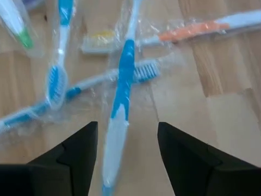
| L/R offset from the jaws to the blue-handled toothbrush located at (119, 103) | left: 0.005 meters |
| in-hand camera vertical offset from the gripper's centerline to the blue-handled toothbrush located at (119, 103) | up: 0.007 meters |
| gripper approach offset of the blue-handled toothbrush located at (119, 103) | 0.023 meters |
